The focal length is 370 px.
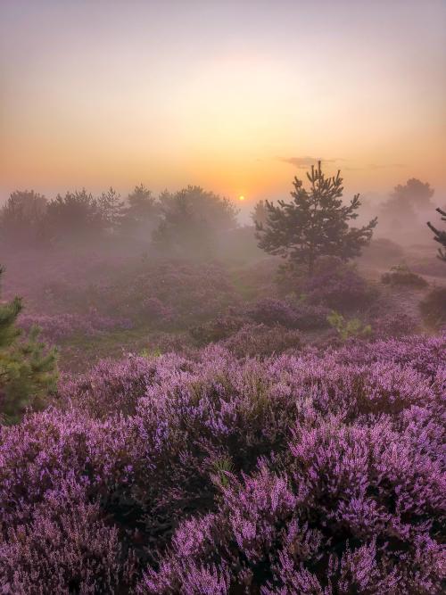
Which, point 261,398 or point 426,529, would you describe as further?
point 261,398

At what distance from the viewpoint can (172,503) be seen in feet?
10.3

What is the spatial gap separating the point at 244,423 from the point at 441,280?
23173 millimetres

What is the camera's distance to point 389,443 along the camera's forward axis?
2951 mm

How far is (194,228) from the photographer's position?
43.7 metres

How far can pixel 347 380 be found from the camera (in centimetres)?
461

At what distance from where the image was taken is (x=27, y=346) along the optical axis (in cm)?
621

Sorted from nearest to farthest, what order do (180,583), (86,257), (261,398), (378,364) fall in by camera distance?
(180,583), (261,398), (378,364), (86,257)

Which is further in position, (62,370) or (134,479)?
(62,370)

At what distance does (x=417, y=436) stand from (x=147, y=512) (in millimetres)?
2522

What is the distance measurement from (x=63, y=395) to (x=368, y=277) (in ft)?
70.2

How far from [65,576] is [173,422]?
1.64 metres

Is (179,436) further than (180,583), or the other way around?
(179,436)

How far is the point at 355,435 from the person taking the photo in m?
2.97

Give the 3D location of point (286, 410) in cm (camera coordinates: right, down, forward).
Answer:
(69, 122, 395)

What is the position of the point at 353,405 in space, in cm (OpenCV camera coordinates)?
(145, 120, 407)

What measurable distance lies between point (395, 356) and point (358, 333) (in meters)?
5.39

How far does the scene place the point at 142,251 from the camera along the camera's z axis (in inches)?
1768

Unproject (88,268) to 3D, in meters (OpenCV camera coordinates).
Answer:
(-11.66, -2.48, 31.88)

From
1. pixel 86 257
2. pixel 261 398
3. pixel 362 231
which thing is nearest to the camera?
pixel 261 398

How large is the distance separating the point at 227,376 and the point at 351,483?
2.63 m

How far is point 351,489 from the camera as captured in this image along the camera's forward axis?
2.56m

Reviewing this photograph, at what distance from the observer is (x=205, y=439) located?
352cm
